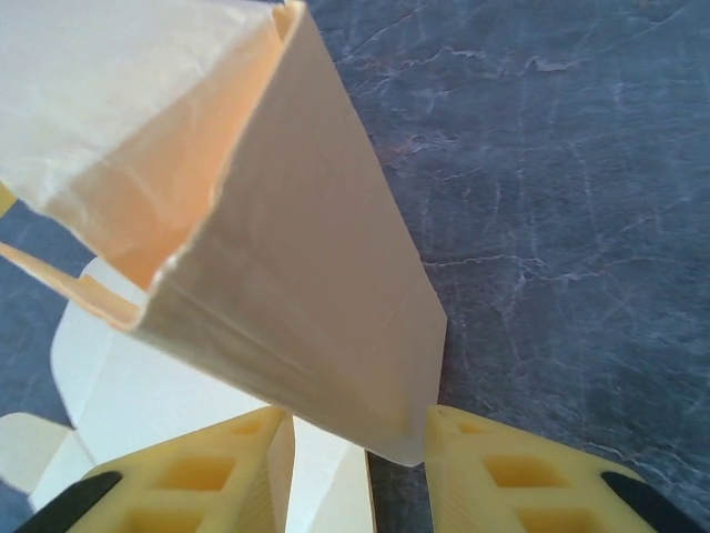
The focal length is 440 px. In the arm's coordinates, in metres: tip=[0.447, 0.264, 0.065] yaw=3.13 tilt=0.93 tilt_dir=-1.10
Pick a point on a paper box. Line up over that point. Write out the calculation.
Paper box: at (131, 396)
Spot straight below the gripper: (361, 426)
Gap right in the image: about -0.154 m
Gap up in the image: about 0.009 m
Image right, in the arm's axes = (cos(yaw), sin(yaw)) = (cos(3.13), sin(3.13)) = (-1.000, 0.012)
Image up, in the arm's axes = (-sin(yaw), cos(yaw)) = (-0.012, -1.000)
Move = gap right * image right + gap up * image up = -0.154 * (-1.000, 0.012) + 0.009 * (-0.012, -1.000) = (0.154, -0.011) m
Target = tip + move = (0.447, 0.264) + (0.154, -0.011) = (0.601, 0.253) m
Length of the move = sqrt(0.154^2 + (-0.011)^2) = 0.154 m
Lined up to begin with (within 0.02 m)? 0.154 >= 0.02, so no
